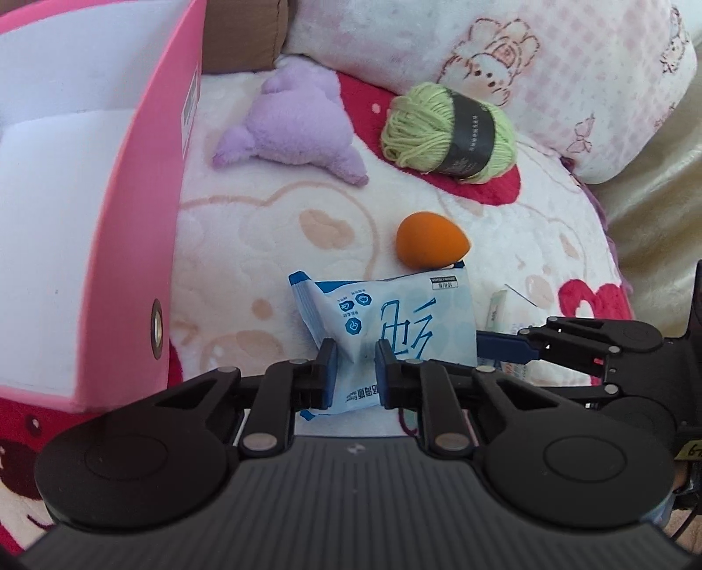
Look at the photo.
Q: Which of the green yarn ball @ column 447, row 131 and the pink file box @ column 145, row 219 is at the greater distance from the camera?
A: green yarn ball
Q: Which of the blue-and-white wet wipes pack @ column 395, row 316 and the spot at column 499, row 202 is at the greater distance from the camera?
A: spot at column 499, row 202
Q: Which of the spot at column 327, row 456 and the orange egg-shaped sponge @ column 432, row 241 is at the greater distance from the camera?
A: orange egg-shaped sponge @ column 432, row 241
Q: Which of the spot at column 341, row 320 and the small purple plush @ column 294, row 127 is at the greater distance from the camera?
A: small purple plush @ column 294, row 127
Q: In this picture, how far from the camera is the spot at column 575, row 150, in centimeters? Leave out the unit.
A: 38.6
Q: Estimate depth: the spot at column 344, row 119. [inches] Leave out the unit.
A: 8.5
